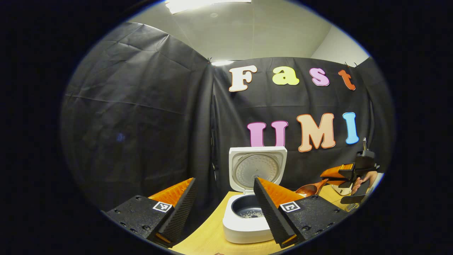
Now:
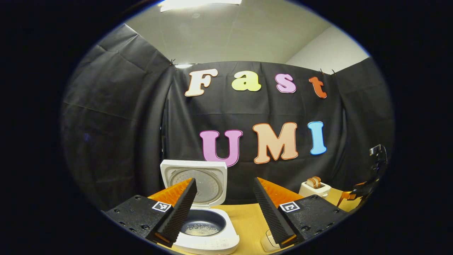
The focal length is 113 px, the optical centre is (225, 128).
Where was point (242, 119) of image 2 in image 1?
[286, 111]
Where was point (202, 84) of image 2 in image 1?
[244, 80]
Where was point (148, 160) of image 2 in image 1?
[199, 153]
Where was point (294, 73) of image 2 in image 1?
[325, 67]
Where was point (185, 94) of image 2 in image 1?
[229, 89]
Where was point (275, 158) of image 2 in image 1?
[316, 146]
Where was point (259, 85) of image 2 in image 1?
[298, 80]
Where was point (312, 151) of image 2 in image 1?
[347, 141]
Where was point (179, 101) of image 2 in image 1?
[224, 96]
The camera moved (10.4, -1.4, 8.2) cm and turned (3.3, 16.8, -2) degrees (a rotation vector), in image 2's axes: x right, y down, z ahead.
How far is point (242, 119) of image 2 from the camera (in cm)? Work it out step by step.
In image 1: (286, 111)
Lens distortion: too large to triangulate
Estimated depth ≈ 71.9 cm
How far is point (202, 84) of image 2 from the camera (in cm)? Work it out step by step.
In image 1: (244, 80)
Lens distortion: too large to triangulate
Estimated depth ≈ 86.5 cm
